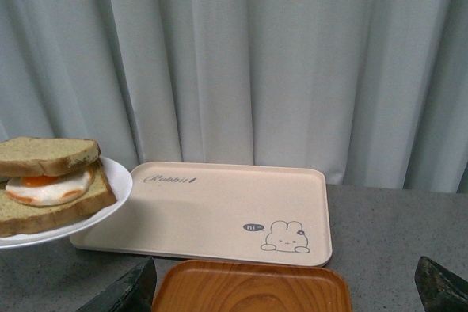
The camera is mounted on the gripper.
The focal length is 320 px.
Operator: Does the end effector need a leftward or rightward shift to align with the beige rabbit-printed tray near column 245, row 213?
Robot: The answer is left.
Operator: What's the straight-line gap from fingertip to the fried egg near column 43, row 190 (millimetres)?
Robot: 335 mm away.
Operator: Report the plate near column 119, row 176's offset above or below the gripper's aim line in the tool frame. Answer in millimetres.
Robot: It's 120 mm down in the gripper's frame.
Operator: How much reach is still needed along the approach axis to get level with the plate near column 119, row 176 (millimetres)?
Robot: About 298 mm.
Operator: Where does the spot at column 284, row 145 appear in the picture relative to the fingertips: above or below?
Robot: In the picture, the spot at column 284, row 145 is above the fingertips.
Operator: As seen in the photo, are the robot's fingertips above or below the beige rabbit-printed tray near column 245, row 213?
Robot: In the photo, the robot's fingertips are below the beige rabbit-printed tray near column 245, row 213.
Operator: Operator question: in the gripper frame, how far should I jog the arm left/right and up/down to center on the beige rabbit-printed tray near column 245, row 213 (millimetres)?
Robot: Shift 23 mm left and 216 mm down.
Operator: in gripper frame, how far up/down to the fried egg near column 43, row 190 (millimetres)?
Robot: You'd move 96 mm down.
